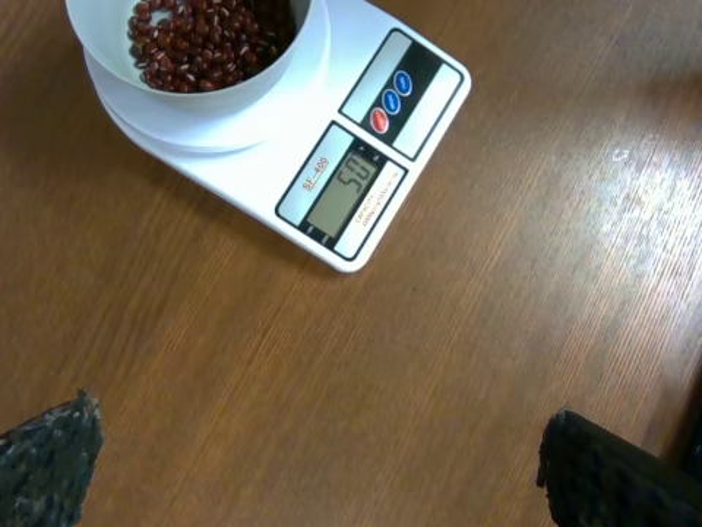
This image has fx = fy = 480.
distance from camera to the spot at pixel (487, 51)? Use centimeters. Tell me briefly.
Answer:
Maybe 32.6 cm.
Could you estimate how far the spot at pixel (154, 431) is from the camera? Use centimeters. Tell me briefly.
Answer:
Roughly 27.5 cm from the viewpoint.
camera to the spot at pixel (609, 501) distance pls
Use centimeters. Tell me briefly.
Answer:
Around 8.0 cm.
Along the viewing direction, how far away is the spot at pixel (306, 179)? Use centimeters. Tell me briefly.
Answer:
It's roughly 28.1 cm from the lens.
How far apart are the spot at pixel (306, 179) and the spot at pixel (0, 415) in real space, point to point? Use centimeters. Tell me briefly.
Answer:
I get 22.9 cm.
